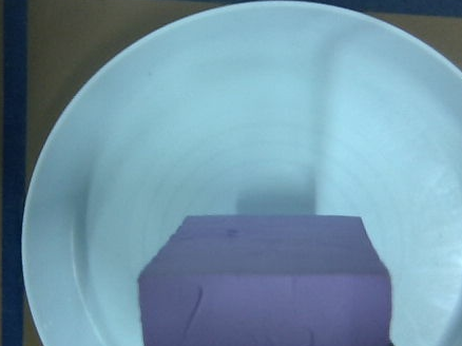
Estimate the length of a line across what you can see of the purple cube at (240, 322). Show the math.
Real span ≈ 5.9 cm
Opposite edges: (141, 322), (389, 322)
Span in pixels = 389 − 141 = 248 px
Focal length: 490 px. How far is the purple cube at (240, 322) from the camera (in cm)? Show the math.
Distance from the camera = focal length × real span / span in pixels = 490 × 5.9 / 248 = 11.7 cm
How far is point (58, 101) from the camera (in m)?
0.197
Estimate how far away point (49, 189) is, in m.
0.190
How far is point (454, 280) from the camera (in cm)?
19.1
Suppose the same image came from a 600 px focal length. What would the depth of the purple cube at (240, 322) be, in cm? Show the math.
Distance from the camera = focal length × real span / span in pixels = 600 × 5.9 / 248 = 14.3 cm
